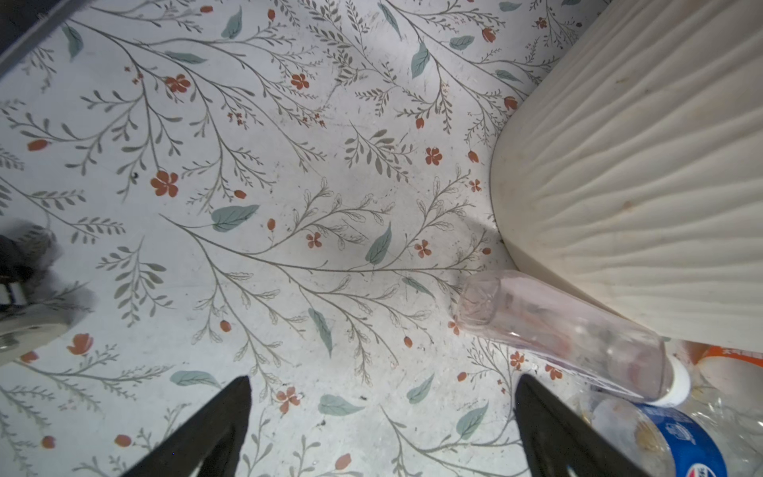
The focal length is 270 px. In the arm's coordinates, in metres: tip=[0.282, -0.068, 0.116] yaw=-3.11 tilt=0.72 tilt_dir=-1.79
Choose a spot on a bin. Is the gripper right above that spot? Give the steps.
Bin: at (619, 165)
Where the gripper would land: (348, 349)
Error right in the image ≈ 0.119 m
Error up in the image ≈ 0.090 m
Image right, in the arm's axes = (cos(yaw), sin(yaw)) = (cos(-3.11), sin(-3.11)) = (-1.000, -0.032)
Image up, in the arm's axes = (-sin(yaw), cos(yaw)) = (0.032, -1.000)
Move = error right * image right + error up * image up = 0.119 * (-1.000, -0.032) + 0.090 * (0.032, -1.000) = (-0.116, -0.094) m
Target = tip + move = (0.282, -0.068) + (-0.116, -0.094) = (0.166, -0.162) m
Distance to move = sqrt((-0.116)^2 + (-0.094)^2) = 0.149 m
Lined up (within 0.02 m)? 0.149 >= 0.02, so no
